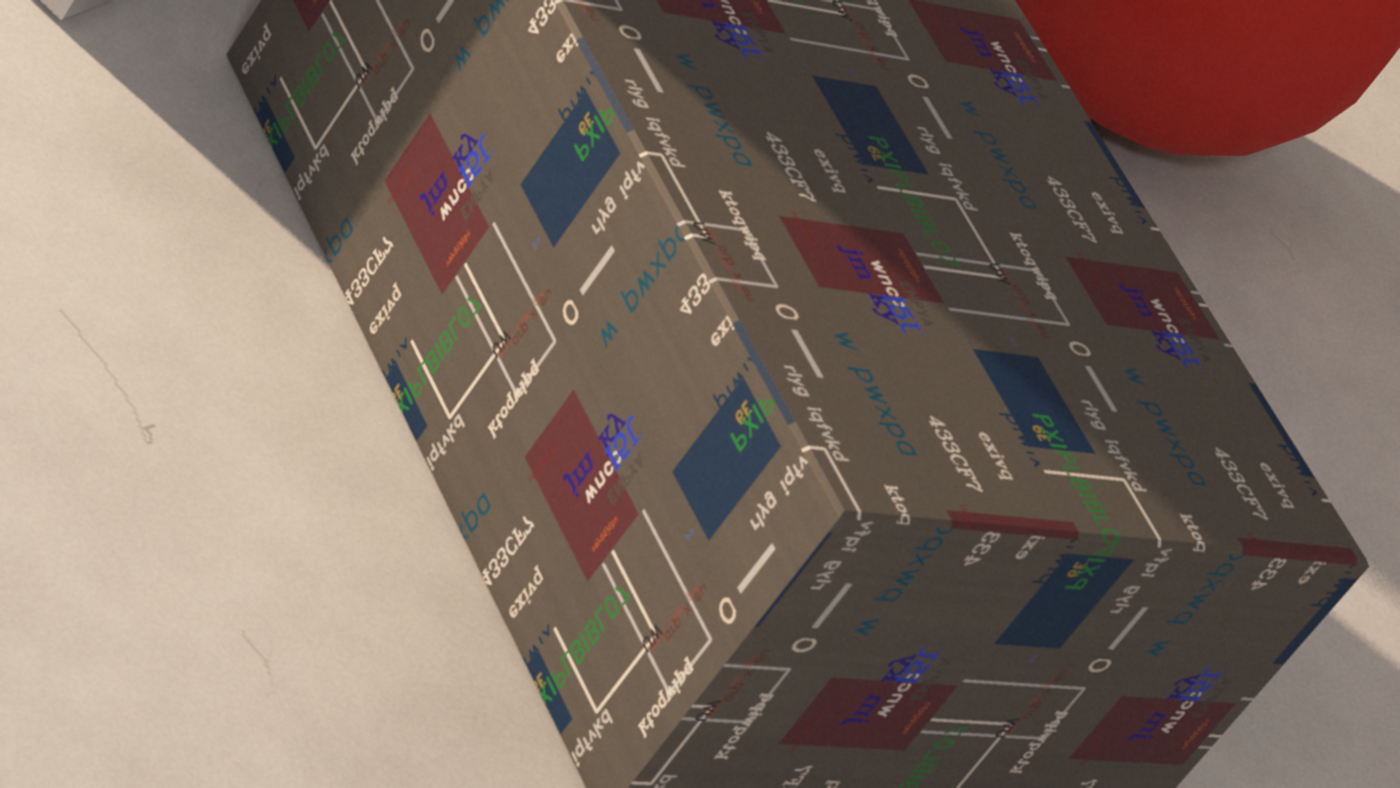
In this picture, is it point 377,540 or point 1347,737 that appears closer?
point 377,540

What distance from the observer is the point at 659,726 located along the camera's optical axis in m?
0.681

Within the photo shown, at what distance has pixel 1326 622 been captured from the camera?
2.742 feet

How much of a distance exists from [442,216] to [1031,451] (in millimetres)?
99

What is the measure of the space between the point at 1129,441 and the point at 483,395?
0.310 feet

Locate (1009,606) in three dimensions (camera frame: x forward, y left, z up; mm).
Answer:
(690, -44, -30)

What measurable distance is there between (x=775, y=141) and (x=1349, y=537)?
103 millimetres

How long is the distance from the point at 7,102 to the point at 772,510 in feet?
0.483

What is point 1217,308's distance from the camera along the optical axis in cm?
89.5

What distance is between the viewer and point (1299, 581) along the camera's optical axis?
718mm

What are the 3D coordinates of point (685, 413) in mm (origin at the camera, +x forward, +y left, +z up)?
(683, 2, -3)

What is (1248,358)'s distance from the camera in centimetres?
88.8

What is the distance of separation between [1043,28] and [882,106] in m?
0.157

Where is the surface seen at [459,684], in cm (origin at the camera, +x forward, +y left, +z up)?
(69.5, 3.4, -4.1)

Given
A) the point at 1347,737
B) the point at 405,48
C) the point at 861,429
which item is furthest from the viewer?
the point at 1347,737

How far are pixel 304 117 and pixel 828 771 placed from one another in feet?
0.451

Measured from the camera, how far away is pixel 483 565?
2.346ft

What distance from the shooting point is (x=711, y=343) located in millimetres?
680

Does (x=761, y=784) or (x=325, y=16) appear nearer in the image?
(x=761, y=784)

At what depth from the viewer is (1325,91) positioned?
89.2 cm

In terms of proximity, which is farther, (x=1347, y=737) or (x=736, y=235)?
(x=1347, y=737)

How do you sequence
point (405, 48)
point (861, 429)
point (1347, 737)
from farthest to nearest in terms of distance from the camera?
point (1347, 737), point (405, 48), point (861, 429)

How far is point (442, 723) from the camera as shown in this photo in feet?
2.254
